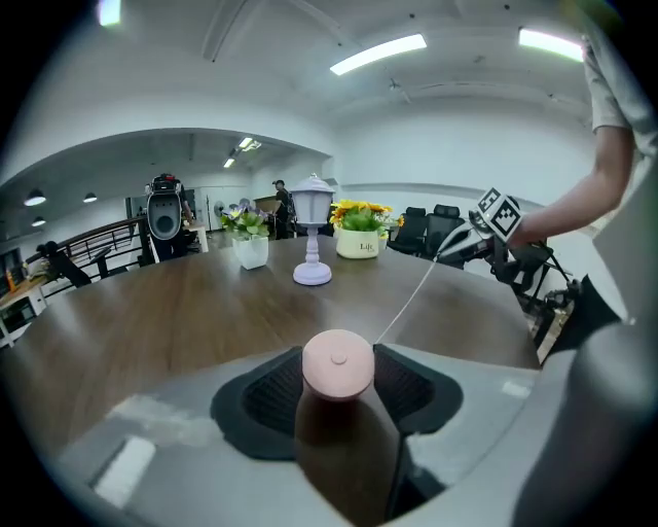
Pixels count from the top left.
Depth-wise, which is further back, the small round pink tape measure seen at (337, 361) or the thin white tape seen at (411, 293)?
the thin white tape
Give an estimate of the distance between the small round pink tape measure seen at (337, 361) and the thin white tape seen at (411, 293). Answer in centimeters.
approximately 21.5 cm
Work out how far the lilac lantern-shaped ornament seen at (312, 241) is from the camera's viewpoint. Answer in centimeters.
approximately 27.8 cm
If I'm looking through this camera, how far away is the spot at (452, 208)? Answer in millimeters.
approximately 1620 mm
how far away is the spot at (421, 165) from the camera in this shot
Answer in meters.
approximately 2.011 m
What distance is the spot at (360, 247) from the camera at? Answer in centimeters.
approximately 42.1 cm
